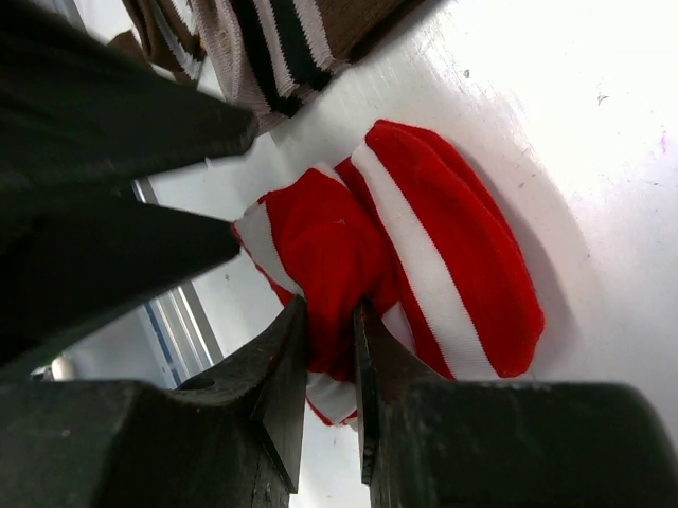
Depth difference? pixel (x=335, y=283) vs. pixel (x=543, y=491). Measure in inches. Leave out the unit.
3.8
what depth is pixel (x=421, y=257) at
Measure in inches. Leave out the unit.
4.7
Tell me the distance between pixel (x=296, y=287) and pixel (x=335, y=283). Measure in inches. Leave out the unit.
0.6
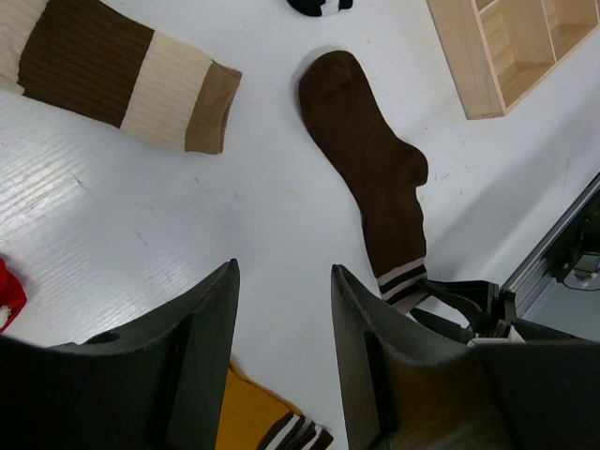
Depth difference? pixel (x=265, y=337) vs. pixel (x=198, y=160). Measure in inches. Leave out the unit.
2.3
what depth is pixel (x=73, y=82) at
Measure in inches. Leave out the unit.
9.9
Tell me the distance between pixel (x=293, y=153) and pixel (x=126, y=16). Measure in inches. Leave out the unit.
6.7
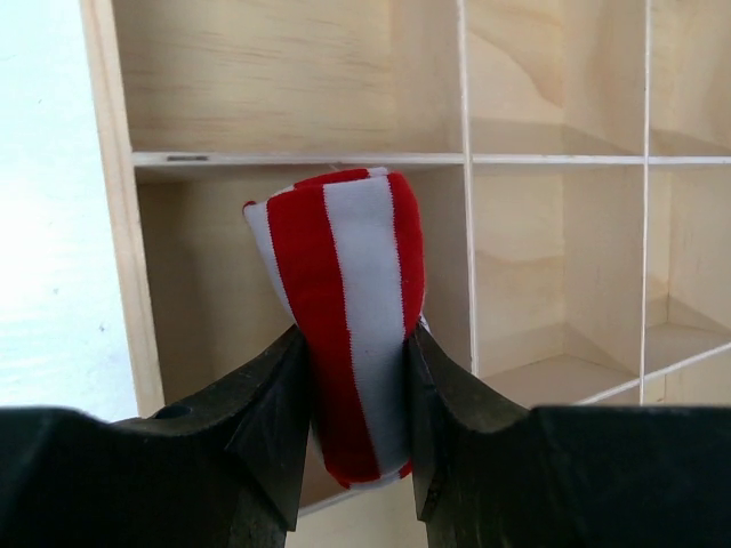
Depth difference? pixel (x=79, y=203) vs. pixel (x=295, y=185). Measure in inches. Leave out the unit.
1.3
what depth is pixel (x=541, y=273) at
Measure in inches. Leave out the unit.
9.8
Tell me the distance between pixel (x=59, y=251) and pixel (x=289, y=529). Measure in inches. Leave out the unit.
4.4
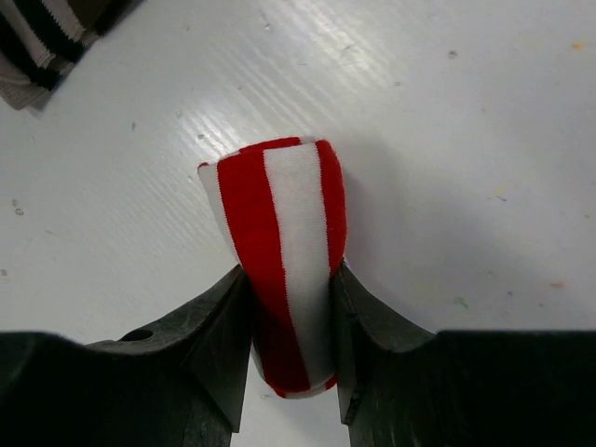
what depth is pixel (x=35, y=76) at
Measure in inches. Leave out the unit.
6.3
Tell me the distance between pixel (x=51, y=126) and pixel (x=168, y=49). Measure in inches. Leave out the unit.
2.8
